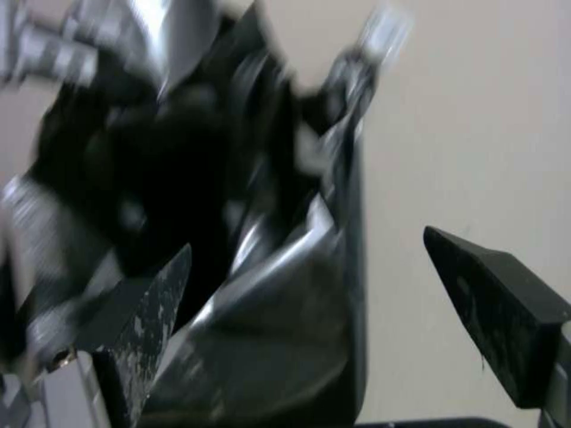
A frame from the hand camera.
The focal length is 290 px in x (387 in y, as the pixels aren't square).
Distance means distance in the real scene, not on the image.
As the crow flies, pixel <377, 384> to pixel <471, 73> is 10.6 inches.
Looking through the camera, pixel <471, 73> is about 11.9 inches away.
The depth of pixel <481, 80> is 11.8 inches.
